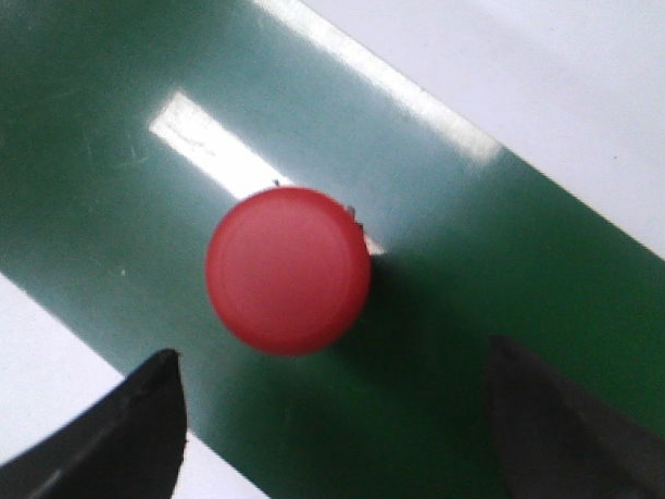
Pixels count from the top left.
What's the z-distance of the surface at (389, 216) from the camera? Roughly 0.192 m.
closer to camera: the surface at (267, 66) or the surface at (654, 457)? It looks like the surface at (654, 457) is nearer.
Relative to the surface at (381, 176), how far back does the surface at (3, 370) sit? by 0.078 m
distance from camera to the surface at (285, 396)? That's 0.192 m.
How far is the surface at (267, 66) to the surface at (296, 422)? 0.129 m
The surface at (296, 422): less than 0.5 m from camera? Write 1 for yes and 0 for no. 1
